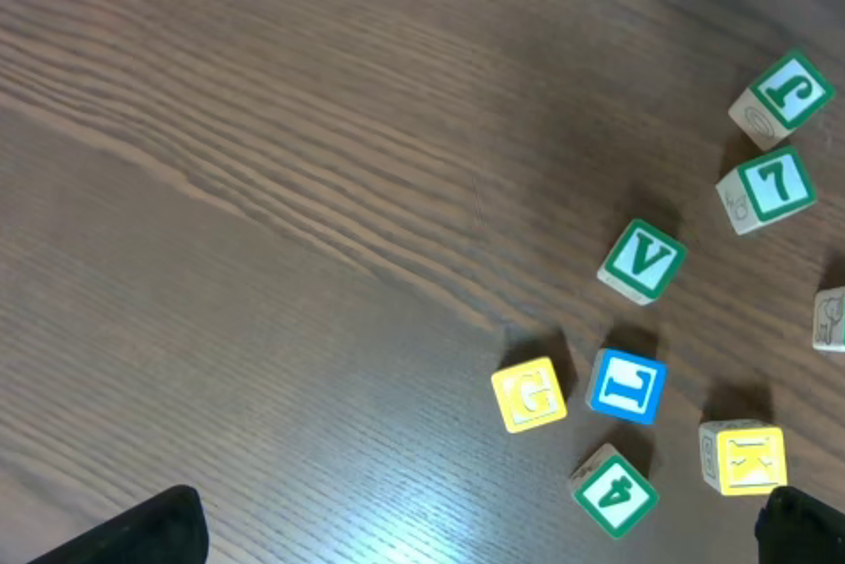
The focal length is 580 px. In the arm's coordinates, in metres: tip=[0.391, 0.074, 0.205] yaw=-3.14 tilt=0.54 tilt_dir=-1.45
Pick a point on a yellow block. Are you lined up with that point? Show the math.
Yellow block: at (525, 382)
Spot straight below the gripper: (499, 418)
Gap right in the picture ≈ 0.012 m
Gap up in the picture ≈ 0.018 m
Picture right, in the arm's axes = (cos(yaw), sin(yaw)) = (cos(-3.14), sin(-3.14)) = (-1.000, -0.002)
Picture up, in the arm's axes = (-sin(yaw), cos(yaw)) = (0.002, -1.000)
Move = gap right · picture right + gap up · picture up = 0.012 · (-1.000, -0.002) + 0.018 · (0.002, -1.000) = (-0.012, -0.018) m
Goal = tip + move = (0.391, 0.074) + (-0.012, -0.018) = (0.379, 0.056) m
Distance to move = √((-0.012)² + (-0.018)²) = 0.022 m
Lined up (within 0.02 m)? 0.022 ≥ 0.02, so no
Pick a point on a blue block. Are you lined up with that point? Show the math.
Blue block: at (626, 382)
Spot straight below the gripper: (499, 418)
Gap right in the picture ≈ 0.059 m
Gap up in the picture ≈ 0.019 m
Picture right, in the arm's axes = (cos(yaw), sin(yaw)) = (cos(-3.14), sin(-3.14)) = (-1.000, -0.002)
Picture up, in the arm's axes = (-sin(yaw), cos(yaw)) = (0.002, -1.000)
Move = gap right · picture right + gap up · picture up = 0.059 · (-1.000, -0.002) + 0.019 · (0.002, -1.000) = (-0.059, -0.019) m
Goal = tip + move = (0.391, 0.074) + (-0.059, -0.019) = (0.332, 0.055) m
Distance to move = √((-0.059)² + (-0.019)²) = 0.062 m
Lined up (within 0.02 m)? 0.062 ≥ 0.02, so no
